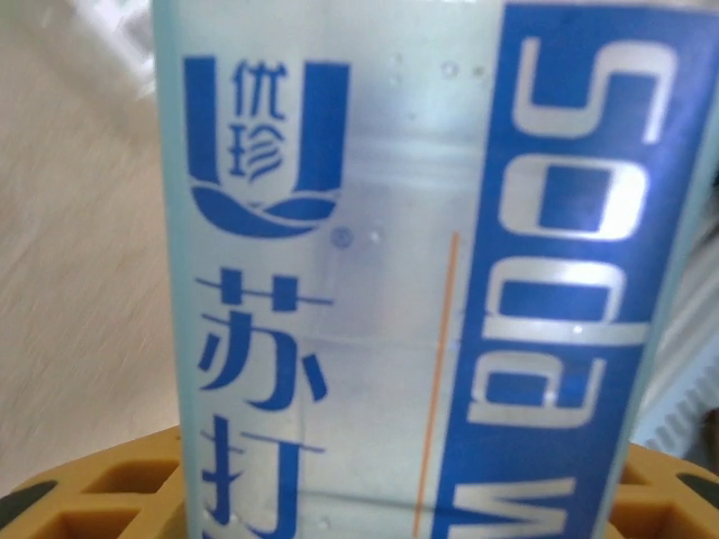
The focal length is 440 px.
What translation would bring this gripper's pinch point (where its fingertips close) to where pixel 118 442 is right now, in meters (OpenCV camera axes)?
(-0.097, 0.037, 0.082)

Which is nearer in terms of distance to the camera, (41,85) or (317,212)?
(317,212)

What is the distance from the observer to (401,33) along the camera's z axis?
0.045 m

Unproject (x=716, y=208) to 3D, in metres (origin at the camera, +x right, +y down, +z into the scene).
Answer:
(0.238, -0.039, 0.286)

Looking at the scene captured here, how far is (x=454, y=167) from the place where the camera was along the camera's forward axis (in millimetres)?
48

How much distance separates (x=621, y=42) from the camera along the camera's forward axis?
4.2 cm

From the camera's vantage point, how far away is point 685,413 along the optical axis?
10.53 inches

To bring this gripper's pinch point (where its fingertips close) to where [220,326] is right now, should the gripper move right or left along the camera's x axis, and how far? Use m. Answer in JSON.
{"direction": "left", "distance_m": 0.018}

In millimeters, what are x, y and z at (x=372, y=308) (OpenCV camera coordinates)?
(2, 5, 52)

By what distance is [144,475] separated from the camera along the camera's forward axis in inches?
2.83

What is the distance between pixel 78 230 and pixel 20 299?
0.033m

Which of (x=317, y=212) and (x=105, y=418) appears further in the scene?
(x=105, y=418)

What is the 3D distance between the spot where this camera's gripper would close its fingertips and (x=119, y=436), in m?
0.131

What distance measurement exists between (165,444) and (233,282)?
40 millimetres

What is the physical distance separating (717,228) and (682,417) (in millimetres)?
125

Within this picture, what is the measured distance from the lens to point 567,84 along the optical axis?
0.044 meters

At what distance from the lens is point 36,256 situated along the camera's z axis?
0.171 metres

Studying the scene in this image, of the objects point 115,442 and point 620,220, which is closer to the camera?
point 620,220

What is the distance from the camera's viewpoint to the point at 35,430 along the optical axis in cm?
16.7

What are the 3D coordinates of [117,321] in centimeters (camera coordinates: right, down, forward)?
(-9.7, 2.3, 17.8)

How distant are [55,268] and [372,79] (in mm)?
176

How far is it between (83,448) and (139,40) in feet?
0.509

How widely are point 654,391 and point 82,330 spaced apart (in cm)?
30.5

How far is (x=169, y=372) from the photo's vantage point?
0.599ft

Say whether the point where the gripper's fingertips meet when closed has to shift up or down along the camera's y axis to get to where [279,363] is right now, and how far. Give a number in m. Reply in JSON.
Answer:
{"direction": "up", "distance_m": 0.022}
